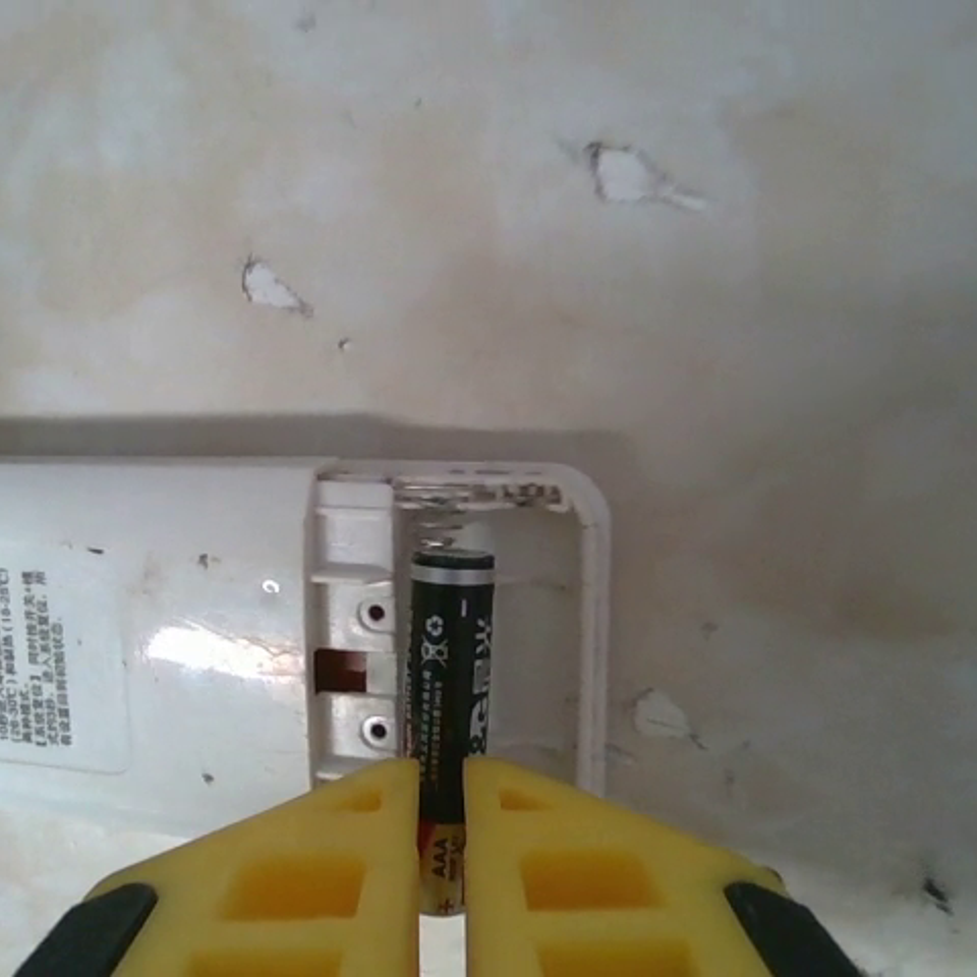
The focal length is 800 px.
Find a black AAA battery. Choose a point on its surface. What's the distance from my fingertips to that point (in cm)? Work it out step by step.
Where the fingertips would meet: at (441, 799), depth ≈ 9.3 cm
Black AAA battery: at (452, 662), depth ≈ 9.6 cm
Forward = object depth − fingertip depth = 9.6 − 9.3 = 0.3 cm
Right of the fingertips ≈ 0.1 cm
Down from the fingertips ≈ -1.6 cm
Total distance = √(forward² + right² + down²) = √(0.3² + 0.1² + (-1.6)²) = 1.6 cm
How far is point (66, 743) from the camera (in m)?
0.111
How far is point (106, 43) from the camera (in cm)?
11.7
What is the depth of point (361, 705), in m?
0.102
